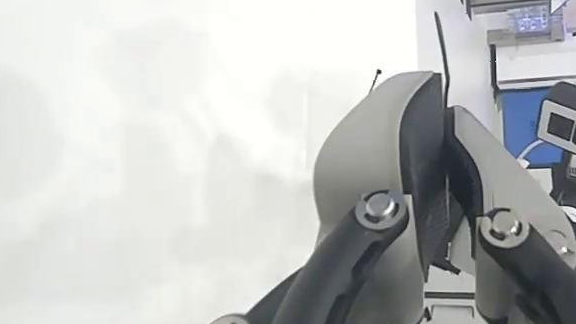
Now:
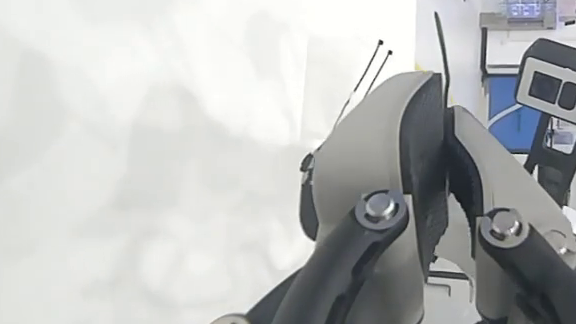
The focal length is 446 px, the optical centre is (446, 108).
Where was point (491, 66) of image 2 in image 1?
[502, 82]
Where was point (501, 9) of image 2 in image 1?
[508, 25]
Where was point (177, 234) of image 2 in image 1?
[195, 274]
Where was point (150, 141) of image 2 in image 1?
[165, 186]
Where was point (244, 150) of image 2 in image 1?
[256, 187]
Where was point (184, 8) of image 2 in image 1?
[191, 57]
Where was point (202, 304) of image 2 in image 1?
out of view
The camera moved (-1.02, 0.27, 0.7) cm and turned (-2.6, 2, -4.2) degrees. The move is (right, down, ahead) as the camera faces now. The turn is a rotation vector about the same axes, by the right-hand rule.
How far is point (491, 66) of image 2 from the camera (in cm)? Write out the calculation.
In image 1: (502, 82)
Lens distortion: small
Corrected for the turn = (502, 82) rotated by (2.6, -2, 4.2) degrees = (489, 65)
Shift in x = 489 - 491 = -2 px, too small to triangulate
Depth ≈ 449.5 cm
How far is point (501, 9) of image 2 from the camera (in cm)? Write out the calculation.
In image 1: (508, 25)
Lens distortion: small
Corrected for the turn = (508, 25) rotated by (2.6, -2, 4.2) degrees = (499, 9)
Shift in x = 499 - 501 = -2 px, too small to triangulate
Depth ≈ 452.6 cm
